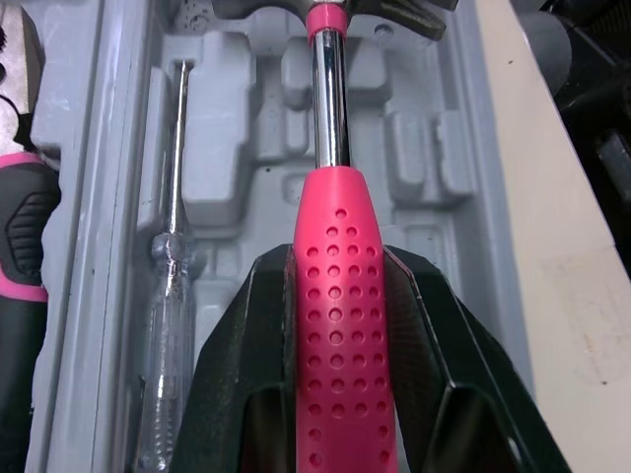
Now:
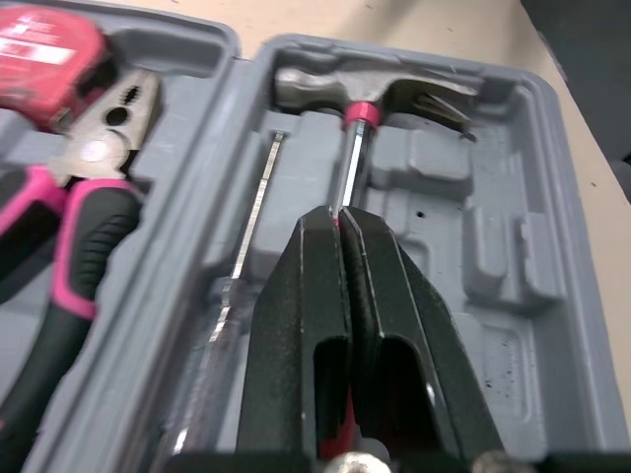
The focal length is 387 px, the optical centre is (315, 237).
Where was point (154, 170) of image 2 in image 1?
[56, 135]
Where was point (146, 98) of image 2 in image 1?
[17, 43]
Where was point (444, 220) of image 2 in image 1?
[366, 130]
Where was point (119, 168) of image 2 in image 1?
[14, 140]
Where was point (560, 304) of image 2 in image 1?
[472, 199]
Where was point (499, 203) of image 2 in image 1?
[417, 103]
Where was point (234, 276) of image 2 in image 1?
[171, 230]
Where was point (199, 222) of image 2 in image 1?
[121, 185]
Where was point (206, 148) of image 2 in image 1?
[105, 98]
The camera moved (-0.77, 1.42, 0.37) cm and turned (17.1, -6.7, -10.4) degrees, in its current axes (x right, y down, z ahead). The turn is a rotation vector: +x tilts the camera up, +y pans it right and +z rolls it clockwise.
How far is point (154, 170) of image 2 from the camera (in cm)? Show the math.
In image 1: (56, 135)
Lens distortion: small
Corrected for the turn = (56, 135) rotated by (-17.1, 6.7, 10.4) degrees = (137, 219)
Shift in y = 219 - 170 = 49 px
Pixels from centre = 219 - 237 = -18 px
Depth = (focal length * move down - pixels from centre * move ahead) / shift = (387 * 1.42 - (-18) * 0.37) / 49 = (549.54 - (-6.66)) / 49 = 556.2 / 49 = 11.4 cm
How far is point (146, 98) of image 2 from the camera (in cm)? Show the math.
In image 1: (17, 43)
Lens distortion: small
Corrected for the turn = (17, 43) rotated by (-17.1, 6.7, 10.4) degrees = (132, 143)
Shift in y = 143 - 98 = 45 px
Pixels from centre = 143 - 237 = -94 px
Depth = (focal length * move down - pixels from centre * move ahead) / shift = (387 * 1.42 - (-94) * 0.37) / 45 = (549.54 - (-34.78)) / 45 = 584.32 / 45 = 13.0 cm
